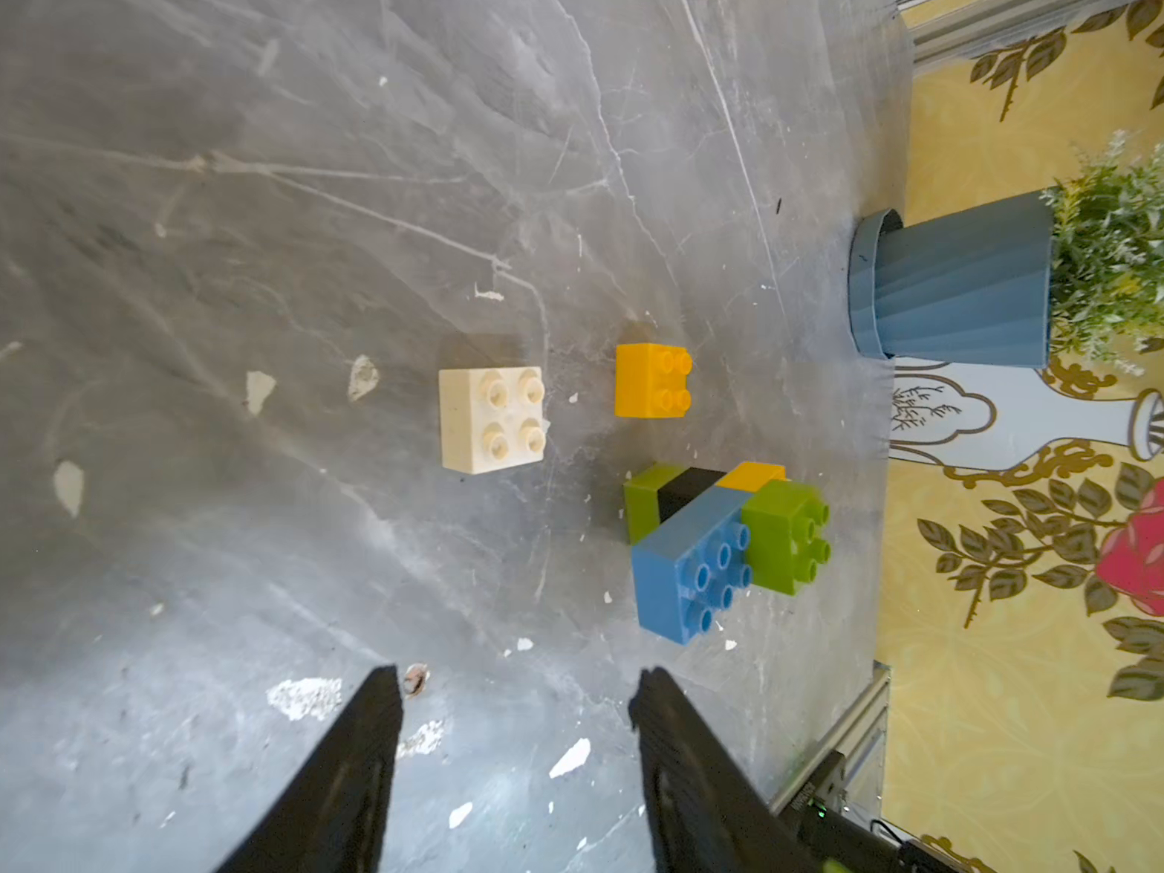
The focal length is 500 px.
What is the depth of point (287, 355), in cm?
13.8
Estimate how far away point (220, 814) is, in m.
0.132
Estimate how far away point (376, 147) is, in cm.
15.2
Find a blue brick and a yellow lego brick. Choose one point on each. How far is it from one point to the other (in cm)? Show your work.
Blue brick: at (688, 562), depth ≈ 17.6 cm
Yellow lego brick: at (653, 366), depth ≈ 22.2 cm
Offset in the image plane ≈ 6.9 cm
Depth offset = 22.2 - 17.6 = 4.6 cm
Total distance = √(offset in the image plane² + depth offset²) = √(6.9² + 4.6²) = 8.3 cm
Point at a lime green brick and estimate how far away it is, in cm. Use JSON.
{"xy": [787, 512], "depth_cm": 18.9}
